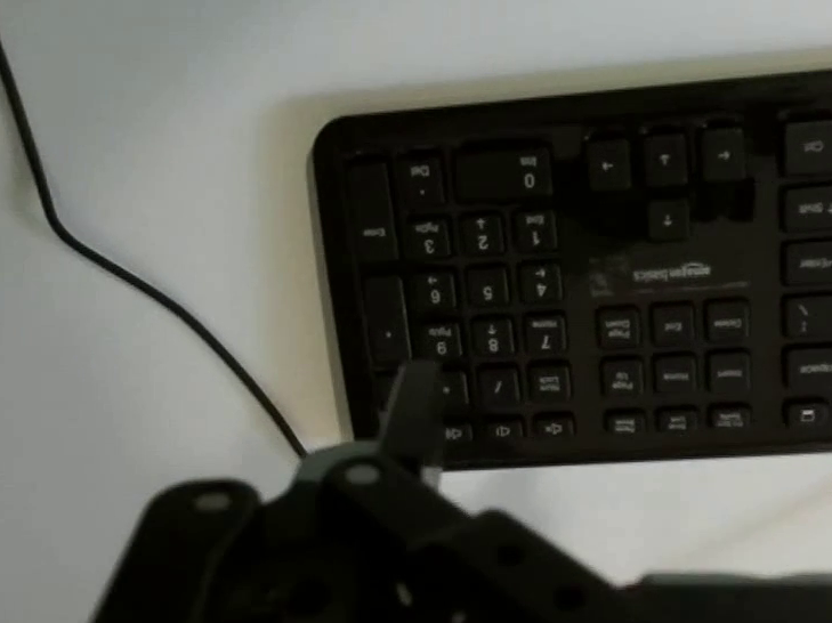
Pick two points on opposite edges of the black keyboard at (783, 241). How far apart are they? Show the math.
Real size ≈ 13.3 cm
Edges: (768, 77), (803, 450)
Apparent size = sqrt((803 - 768)^2 + (450 - 77)^2) = 375 px
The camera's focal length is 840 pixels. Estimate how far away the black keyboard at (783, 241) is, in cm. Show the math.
Distance from the camera = focal length * real size / apparent size = 840 * 13.3 / 375 = 29.8 cm
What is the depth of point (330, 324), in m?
0.329
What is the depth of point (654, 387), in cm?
30.3
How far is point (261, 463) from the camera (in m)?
0.355
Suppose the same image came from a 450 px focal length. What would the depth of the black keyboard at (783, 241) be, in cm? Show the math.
Distance from the camera = focal length * real size / apparent size = 450 * 13.3 / 375 = 16.0 cm
